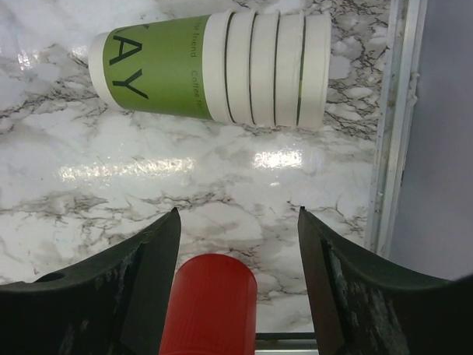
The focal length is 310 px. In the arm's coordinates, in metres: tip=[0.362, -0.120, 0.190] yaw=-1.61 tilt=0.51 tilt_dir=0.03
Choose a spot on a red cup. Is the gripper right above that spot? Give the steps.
Red cup: at (210, 325)
Going straight down, the gripper lands at: (251, 136)
Offset right in the picture ≈ -0.036 m
Offset up in the picture ≈ -0.152 m
Picture right, in the arm's axes = (cos(yaw), sin(yaw)) = (cos(-1.61), sin(-1.61)) = (-0.039, -0.999)
Picture up, in the arm's axes = (-sin(yaw), cos(yaw)) = (0.999, -0.039)
Move = offset right * picture right + offset up * picture up = -0.036 * (-0.039, -0.999) + (-0.152) * (0.999, -0.039) = (-0.150, 0.042) m
New position = tip + move = (0.362, -0.120) + (-0.150, 0.042) = (0.212, -0.078) m
Length of the move = sqrt((-0.150)^2 + 0.042^2) = 0.156 m
Lined up (within 0.02 m)? 0.156 >= 0.02, so no
